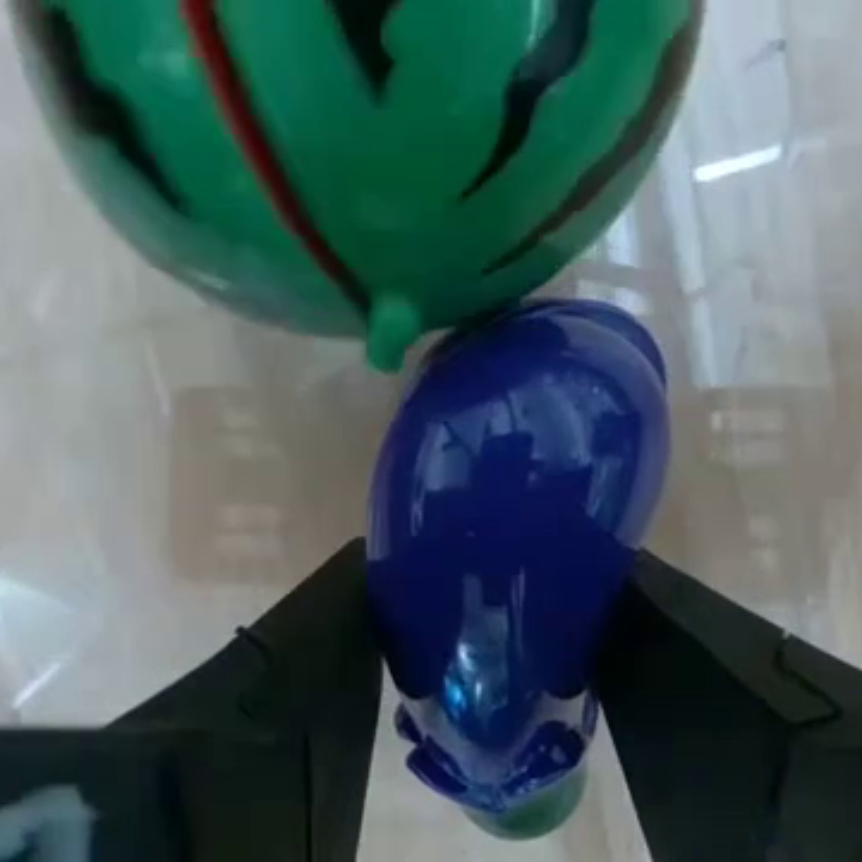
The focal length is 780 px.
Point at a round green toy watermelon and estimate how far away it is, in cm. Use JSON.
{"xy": [360, 156], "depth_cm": 5.7}
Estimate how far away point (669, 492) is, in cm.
11.2
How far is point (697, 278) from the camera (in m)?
0.106
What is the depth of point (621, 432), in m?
0.077
